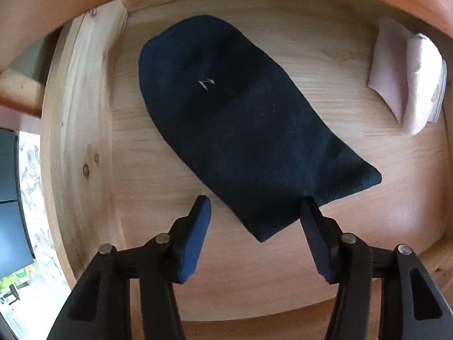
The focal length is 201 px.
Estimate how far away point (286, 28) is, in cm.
13.2
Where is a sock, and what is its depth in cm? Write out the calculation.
Location: (241, 120)
Edge pixels: (195, 175), (294, 83)
Size in the image = sqrt((294 - 195)**2 + (175 - 83)**2) = 135 px
Physical size ~ 8.5 cm
Depth = focal length * physical size / size in the image = 201 * 8.5 / 135 = 12.7 cm
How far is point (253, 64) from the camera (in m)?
0.122
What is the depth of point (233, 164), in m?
0.117
